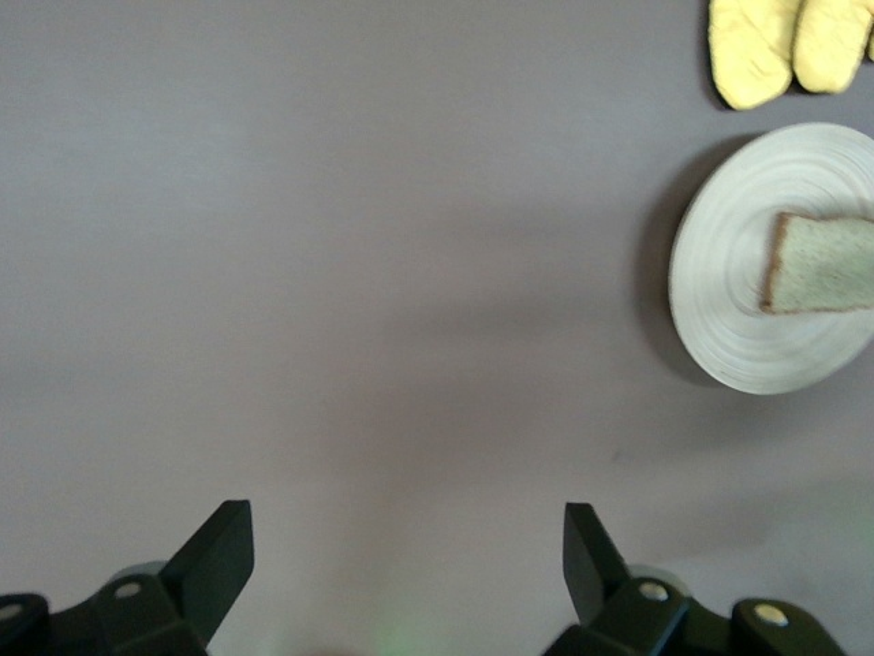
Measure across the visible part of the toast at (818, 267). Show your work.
True size ≈ 10.5 cm
Endpoints: (818, 220), (818, 312)
Apparent size = 312 − 220 = 92 px
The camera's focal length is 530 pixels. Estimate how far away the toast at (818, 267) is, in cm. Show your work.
Depth = focal length × true size / apparent size = 530 × 10.5 / 92 = 60.5 cm
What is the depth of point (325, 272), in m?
0.535
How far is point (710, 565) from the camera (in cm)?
74.0
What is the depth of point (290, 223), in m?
0.516
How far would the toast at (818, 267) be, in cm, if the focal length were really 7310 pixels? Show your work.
Depth = focal length × true size / apparent size = 7310 × 10.5 / 92 = 834.3 cm
